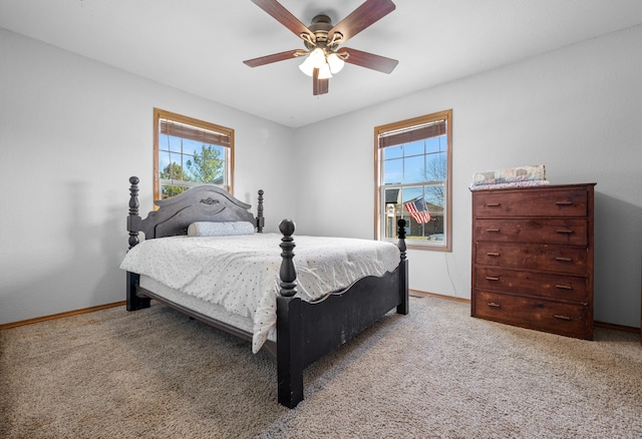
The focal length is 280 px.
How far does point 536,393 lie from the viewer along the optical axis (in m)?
1.56

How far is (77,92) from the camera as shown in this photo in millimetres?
2867

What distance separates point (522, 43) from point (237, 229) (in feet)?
11.9

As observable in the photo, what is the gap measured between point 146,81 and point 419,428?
4.18 meters

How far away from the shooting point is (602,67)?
2.56 metres

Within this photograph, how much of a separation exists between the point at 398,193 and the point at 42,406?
380cm

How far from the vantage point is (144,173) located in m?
3.34

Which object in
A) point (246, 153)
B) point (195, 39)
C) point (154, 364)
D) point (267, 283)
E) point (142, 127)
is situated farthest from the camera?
point (246, 153)

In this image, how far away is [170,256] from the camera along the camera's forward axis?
2410 millimetres

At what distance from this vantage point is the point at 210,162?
158 inches

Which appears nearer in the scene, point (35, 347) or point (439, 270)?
point (35, 347)

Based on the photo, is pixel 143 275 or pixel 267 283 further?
pixel 143 275

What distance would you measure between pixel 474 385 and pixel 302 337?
1058 mm

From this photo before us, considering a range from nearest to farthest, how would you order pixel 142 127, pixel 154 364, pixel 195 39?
pixel 154 364, pixel 195 39, pixel 142 127

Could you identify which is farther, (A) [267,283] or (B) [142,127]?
(B) [142,127]

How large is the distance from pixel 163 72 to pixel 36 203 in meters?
1.86

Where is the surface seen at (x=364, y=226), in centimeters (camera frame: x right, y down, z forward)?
(65, 10, 418)

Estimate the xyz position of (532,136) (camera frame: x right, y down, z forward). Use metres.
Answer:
(2.17, -0.85, 2.88)

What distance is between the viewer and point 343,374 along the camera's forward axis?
1752mm

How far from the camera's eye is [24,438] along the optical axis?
1.24 metres

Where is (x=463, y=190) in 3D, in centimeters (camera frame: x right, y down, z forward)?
(170, -34, 332)

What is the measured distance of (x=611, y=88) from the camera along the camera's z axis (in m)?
2.53

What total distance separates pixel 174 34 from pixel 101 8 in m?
0.51
